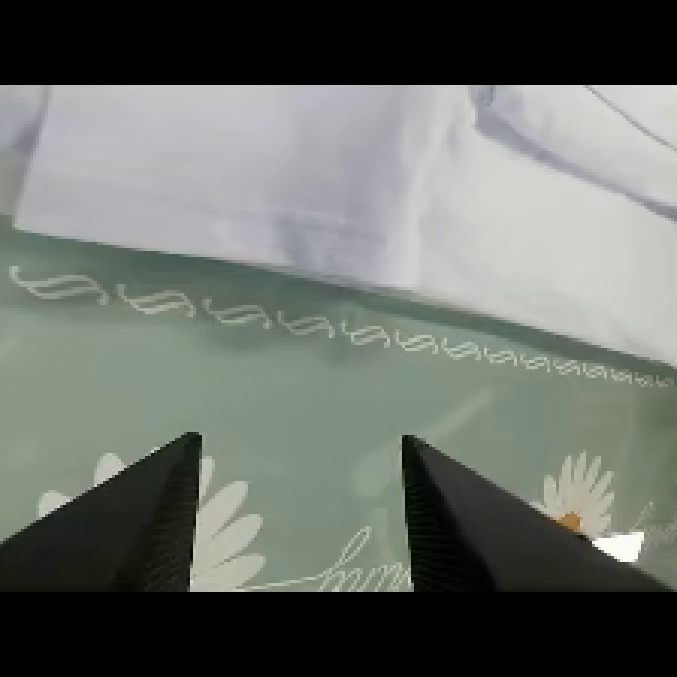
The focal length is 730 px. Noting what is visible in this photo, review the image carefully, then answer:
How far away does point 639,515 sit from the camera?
544mm

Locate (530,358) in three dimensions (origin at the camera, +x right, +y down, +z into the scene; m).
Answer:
(0.120, 0.004, 0.405)

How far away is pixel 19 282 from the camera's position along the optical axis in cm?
21.8

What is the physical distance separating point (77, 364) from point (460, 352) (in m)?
0.197

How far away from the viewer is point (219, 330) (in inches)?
10.58

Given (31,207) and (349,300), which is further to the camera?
(349,300)

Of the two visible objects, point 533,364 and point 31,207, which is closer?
point 31,207

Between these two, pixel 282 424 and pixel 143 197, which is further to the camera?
pixel 282 424

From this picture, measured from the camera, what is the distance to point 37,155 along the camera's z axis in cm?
21.3

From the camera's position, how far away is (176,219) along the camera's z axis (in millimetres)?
247

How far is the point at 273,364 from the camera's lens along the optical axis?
0.289 meters

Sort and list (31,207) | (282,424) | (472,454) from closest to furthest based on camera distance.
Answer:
1. (31,207)
2. (282,424)
3. (472,454)

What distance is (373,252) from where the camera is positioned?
0.308 m

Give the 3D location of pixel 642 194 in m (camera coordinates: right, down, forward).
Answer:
(0.191, -0.091, 0.425)

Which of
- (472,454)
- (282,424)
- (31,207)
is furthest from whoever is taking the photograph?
(472,454)

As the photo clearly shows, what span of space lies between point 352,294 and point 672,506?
0.410 meters

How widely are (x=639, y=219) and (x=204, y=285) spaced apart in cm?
29.3

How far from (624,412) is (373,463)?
0.237 m

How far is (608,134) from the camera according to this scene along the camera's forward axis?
1.277 feet

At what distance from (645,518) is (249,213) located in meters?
0.436

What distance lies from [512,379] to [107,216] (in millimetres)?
248

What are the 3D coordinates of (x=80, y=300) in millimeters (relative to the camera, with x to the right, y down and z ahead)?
(-75, -16, 232)

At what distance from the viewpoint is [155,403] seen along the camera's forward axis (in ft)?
0.846
